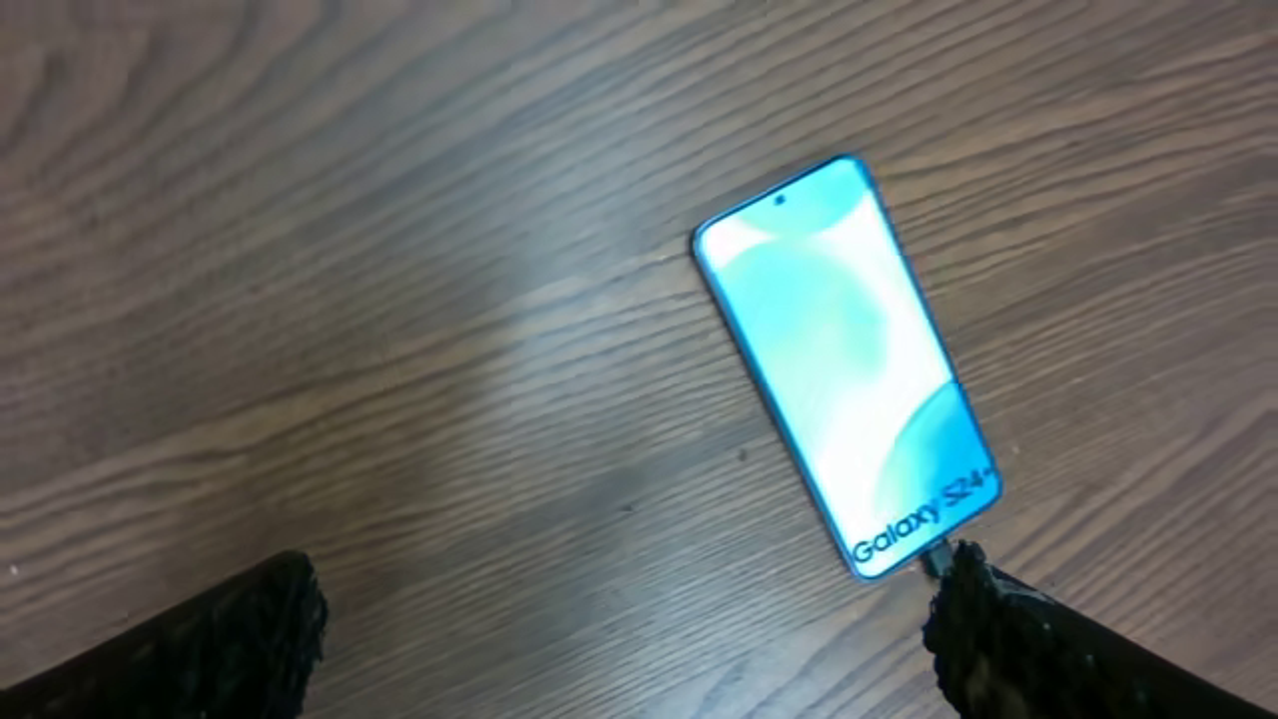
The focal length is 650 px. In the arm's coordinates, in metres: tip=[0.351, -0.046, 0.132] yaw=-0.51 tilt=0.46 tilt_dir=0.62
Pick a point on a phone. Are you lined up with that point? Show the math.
Phone: pixel (801, 258)
Spot straight below the gripper: (555, 438)
Gap right in the picture ≈ 0.091 m
Gap up in the picture ≈ 0.067 m
Picture right, in the arm's axes = (cos(yaw), sin(yaw)) = (cos(-0.51), sin(-0.51)) = (0.873, -0.488)
Picture up, in the arm's axes = (-sin(yaw), cos(yaw)) = (0.488, 0.873)
Move = gap right × picture right + gap up × picture up = 0.091 × (0.873, -0.488) + 0.067 × (0.488, 0.873) = (0.112, 0.014) m
Goal = tip + move = (0.351, -0.046) + (0.112, 0.014) = (0.463, -0.032) m
Length of the move = √(0.112² + 0.014²) = 0.113 m
Lined up (within 0.02 m)? 0.113 ≥ 0.02, so no
